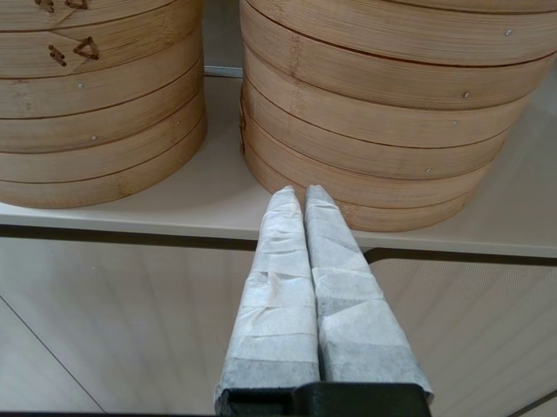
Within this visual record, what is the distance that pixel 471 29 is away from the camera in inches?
7.82

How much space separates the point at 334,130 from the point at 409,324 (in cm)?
25.9

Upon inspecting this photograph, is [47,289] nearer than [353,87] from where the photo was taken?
No

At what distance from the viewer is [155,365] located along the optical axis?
1.744ft

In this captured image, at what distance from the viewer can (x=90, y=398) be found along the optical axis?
64.9 centimetres

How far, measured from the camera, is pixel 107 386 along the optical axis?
24.13 inches

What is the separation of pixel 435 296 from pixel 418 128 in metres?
0.20

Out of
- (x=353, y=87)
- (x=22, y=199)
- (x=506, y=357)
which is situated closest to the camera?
(x=353, y=87)

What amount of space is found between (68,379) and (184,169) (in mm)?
433

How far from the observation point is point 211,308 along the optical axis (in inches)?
15.68

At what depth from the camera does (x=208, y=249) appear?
1.073 ft

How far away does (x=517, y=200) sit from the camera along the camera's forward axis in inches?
13.51

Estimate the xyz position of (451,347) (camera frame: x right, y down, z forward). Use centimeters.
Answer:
(20.8, 16.9, 45.5)

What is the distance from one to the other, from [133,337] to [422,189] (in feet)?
1.26

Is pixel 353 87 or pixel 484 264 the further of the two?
pixel 484 264

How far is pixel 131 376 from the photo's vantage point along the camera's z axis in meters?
0.57

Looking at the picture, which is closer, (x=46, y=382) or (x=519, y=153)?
(x=519, y=153)

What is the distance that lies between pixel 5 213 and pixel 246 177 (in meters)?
0.22

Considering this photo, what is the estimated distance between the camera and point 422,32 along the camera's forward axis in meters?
0.20

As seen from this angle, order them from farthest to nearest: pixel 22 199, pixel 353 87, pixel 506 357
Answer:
pixel 506 357
pixel 22 199
pixel 353 87

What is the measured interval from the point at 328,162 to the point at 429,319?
232mm

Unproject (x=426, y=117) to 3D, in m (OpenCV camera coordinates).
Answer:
(0.093, -0.057, 0.237)

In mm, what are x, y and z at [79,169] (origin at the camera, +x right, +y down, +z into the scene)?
(-168, -33, 310)
